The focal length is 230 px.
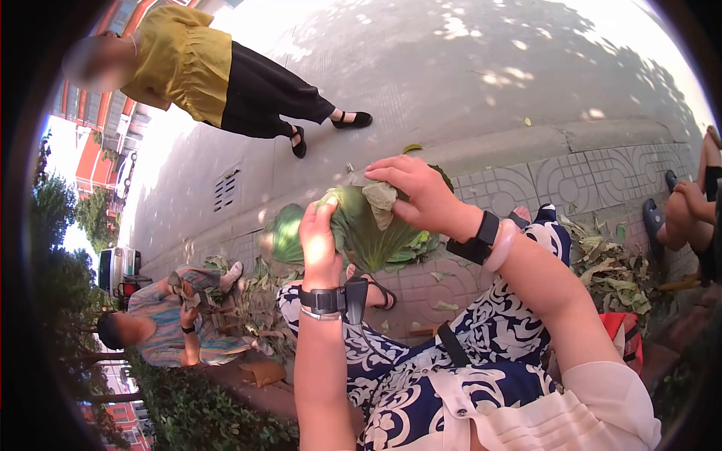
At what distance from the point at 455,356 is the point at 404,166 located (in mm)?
364

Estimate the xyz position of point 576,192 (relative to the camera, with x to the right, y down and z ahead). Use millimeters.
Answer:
(753, -153, 646)

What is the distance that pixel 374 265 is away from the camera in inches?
19.50

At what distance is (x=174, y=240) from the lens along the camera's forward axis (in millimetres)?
1904

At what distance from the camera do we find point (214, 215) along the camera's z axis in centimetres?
158.7

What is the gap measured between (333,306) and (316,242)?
0.310 feet

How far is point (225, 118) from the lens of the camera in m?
0.744

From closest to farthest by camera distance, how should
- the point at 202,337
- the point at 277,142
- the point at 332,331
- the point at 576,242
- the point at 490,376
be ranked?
the point at 490,376
the point at 332,331
the point at 576,242
the point at 202,337
the point at 277,142

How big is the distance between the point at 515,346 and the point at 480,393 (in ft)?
0.575

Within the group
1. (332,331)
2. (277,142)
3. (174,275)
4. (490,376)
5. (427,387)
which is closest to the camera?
(490,376)

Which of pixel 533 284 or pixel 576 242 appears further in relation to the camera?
pixel 576 242

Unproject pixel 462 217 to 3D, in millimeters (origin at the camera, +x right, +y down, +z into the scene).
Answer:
(105, -20, 290)

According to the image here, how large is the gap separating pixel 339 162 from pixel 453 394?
1.142 m

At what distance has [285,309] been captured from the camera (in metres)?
0.458

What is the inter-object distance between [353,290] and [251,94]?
3.115 ft

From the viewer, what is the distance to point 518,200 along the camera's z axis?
0.742 meters

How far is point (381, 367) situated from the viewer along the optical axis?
433 millimetres

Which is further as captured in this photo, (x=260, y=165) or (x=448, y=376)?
(x=260, y=165)

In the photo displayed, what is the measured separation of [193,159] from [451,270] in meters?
2.862

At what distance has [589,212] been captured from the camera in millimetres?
615

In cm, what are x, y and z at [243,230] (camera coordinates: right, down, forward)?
(-90.6, -1.2, 130.9)

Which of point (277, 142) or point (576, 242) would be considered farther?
point (277, 142)

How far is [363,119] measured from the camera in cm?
108.4
